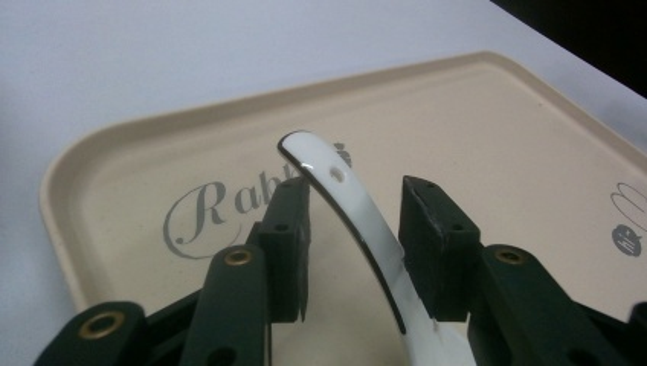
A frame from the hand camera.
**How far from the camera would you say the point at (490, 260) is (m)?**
About 0.068 m from the camera.

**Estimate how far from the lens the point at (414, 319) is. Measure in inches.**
Looks like 3.7 in.

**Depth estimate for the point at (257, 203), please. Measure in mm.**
Maybe 146 mm.

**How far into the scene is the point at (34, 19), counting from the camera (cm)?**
17.8 cm.

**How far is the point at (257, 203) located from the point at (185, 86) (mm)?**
It comes to 86 mm.

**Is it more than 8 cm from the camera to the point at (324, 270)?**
Yes

